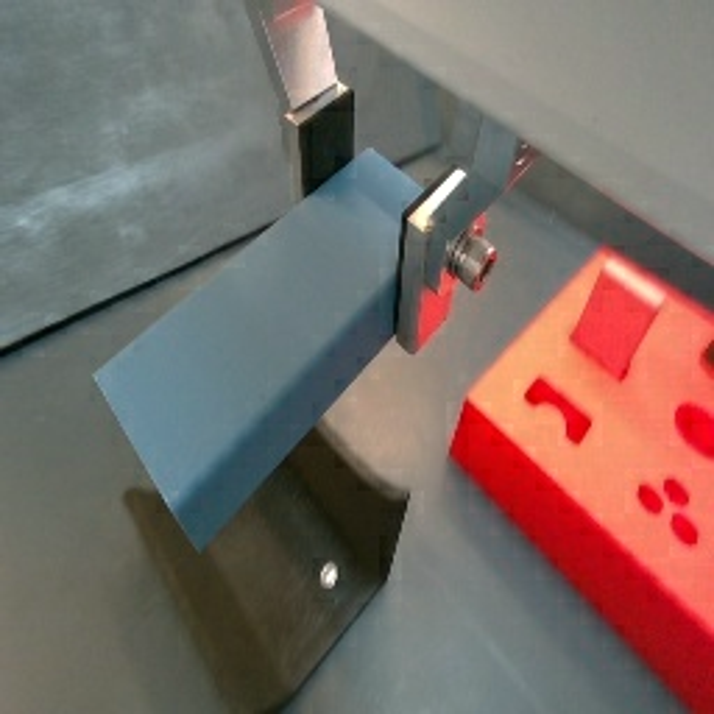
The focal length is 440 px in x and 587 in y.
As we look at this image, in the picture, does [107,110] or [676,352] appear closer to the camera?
[676,352]

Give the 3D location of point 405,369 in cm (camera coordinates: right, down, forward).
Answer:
(4.9, 0.8, 37.3)

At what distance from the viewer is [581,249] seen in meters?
0.506

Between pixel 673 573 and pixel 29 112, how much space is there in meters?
0.517

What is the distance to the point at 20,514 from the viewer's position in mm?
271

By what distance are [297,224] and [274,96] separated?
395 mm

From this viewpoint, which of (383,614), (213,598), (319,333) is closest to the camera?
(319,333)

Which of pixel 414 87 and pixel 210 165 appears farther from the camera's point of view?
pixel 414 87

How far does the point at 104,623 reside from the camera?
9.51 inches

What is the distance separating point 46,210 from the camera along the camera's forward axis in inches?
14.01

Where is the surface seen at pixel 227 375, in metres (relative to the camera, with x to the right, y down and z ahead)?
(-0.032, 0.004, 0.115)

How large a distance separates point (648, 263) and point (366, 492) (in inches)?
16.81

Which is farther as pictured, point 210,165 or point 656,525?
point 210,165

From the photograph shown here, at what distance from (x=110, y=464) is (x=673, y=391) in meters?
0.403

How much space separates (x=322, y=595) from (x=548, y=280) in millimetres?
355

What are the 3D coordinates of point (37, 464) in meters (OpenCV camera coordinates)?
(-0.210, 0.054, 0.290)

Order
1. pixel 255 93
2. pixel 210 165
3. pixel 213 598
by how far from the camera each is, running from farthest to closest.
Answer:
pixel 255 93, pixel 210 165, pixel 213 598

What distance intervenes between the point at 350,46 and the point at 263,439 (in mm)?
531

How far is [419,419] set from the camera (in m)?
0.345

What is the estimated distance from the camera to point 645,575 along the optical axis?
0.238 meters

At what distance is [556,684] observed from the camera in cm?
24.7

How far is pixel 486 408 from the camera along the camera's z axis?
28.9 centimetres

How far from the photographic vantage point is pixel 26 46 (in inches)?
14.17
